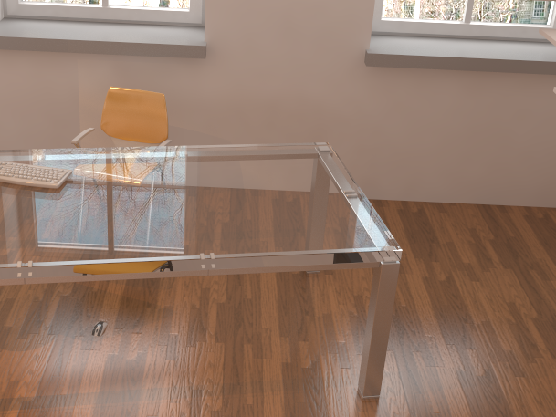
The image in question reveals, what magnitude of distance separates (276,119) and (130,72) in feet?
3.12

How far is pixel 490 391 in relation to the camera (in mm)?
3703

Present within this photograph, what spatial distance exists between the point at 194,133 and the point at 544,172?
7.37ft

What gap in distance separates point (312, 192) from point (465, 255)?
58.6 inches

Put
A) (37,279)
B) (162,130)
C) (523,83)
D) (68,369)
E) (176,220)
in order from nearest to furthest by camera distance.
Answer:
(37,279) < (176,220) < (68,369) < (162,130) < (523,83)

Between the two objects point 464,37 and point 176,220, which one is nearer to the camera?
point 176,220

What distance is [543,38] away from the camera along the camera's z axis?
522 centimetres

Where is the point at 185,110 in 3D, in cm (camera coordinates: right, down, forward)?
(-58, -61, 500)

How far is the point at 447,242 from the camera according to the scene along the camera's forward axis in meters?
4.89

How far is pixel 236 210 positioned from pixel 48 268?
2.82 ft

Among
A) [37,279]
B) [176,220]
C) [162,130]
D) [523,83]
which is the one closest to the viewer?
[37,279]

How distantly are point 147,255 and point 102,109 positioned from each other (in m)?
2.14

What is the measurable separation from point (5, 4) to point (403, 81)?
254cm

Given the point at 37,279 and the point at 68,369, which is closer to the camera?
the point at 37,279

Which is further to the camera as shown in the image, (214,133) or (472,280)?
(214,133)

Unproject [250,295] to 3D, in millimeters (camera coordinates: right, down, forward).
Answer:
(-145, 451, 4240)

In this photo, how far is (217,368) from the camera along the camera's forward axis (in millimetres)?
3693

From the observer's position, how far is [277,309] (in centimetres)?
414

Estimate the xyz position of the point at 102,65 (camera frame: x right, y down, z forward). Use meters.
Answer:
(-1.07, -0.87, 4.85)

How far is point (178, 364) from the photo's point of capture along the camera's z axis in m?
3.69

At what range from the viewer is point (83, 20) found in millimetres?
5065

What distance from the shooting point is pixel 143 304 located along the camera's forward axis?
4091mm

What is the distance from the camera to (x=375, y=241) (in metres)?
3.31
